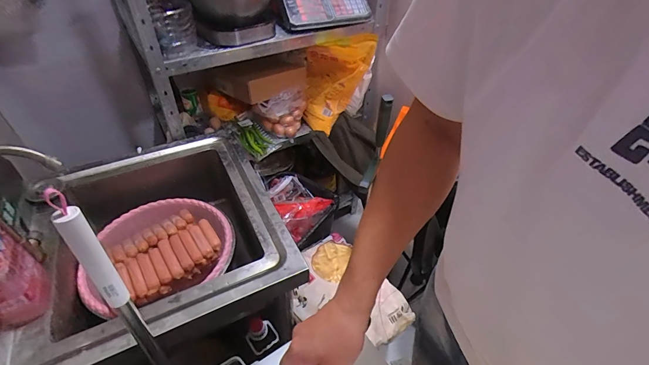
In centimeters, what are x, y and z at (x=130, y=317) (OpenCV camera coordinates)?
(-32.9, 23.0, 56.5)

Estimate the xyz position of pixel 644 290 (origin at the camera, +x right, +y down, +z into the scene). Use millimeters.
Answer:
(162, 55, 169)

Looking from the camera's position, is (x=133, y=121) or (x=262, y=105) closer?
(x=262, y=105)

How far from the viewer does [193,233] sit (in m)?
0.87

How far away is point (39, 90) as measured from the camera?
121.0 cm

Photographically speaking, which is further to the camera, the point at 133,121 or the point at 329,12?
the point at 133,121

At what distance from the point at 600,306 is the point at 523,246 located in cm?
6.3

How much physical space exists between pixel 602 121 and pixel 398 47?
23.8 centimetres

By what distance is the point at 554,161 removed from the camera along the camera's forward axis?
214 millimetres

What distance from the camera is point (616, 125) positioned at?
0.580 feet

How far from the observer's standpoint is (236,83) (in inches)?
49.26

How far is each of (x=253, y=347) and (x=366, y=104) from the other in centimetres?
101.3

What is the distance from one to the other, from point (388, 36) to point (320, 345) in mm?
1184

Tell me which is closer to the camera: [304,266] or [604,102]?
[604,102]

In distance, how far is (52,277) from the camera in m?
0.72

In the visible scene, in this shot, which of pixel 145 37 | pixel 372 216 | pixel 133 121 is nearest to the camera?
pixel 372 216

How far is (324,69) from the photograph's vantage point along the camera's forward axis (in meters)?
1.32

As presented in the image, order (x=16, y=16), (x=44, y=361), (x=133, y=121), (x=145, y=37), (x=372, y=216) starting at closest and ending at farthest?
(x=372, y=216) → (x=44, y=361) → (x=145, y=37) → (x=16, y=16) → (x=133, y=121)

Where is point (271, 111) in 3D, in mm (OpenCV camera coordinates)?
(-193, -260, 1222)

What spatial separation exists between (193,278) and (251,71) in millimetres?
795

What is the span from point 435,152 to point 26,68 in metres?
1.39

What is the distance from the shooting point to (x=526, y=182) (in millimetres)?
241

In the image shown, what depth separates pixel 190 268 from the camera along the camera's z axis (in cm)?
80.2
